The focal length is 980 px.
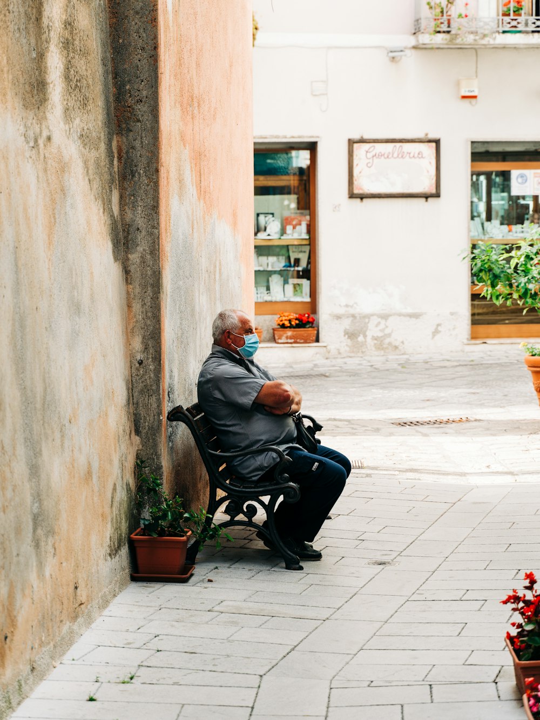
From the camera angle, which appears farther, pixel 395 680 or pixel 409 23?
pixel 409 23

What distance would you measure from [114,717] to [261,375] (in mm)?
2922

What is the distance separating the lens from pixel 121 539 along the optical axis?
498cm

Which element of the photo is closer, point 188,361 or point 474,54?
point 188,361

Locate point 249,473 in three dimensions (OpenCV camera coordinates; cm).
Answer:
(-12, 64, 551)

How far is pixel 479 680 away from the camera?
12.3ft

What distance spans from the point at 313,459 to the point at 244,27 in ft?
17.1

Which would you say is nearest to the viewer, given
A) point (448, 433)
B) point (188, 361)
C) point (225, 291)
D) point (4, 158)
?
point (4, 158)

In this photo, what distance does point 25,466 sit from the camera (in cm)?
365

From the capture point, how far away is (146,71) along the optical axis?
5098mm

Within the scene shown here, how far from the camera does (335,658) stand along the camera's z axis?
13.4 ft

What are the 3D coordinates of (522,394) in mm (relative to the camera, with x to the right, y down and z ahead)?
(3078, 414, 11961)

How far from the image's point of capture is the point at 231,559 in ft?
18.4

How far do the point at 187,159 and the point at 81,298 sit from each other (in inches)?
72.6

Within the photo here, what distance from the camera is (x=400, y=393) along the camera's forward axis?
40.0 ft

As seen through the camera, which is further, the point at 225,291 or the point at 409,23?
the point at 409,23

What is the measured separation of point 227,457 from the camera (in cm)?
547

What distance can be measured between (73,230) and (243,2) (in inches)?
221

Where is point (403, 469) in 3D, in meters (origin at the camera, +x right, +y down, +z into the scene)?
(1.09, 0.89, 8.03)

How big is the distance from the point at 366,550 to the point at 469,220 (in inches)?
446

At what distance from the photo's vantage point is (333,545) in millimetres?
5883

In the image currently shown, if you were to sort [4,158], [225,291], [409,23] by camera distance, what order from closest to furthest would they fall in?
[4,158], [225,291], [409,23]

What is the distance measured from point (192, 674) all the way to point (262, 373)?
2.61 metres
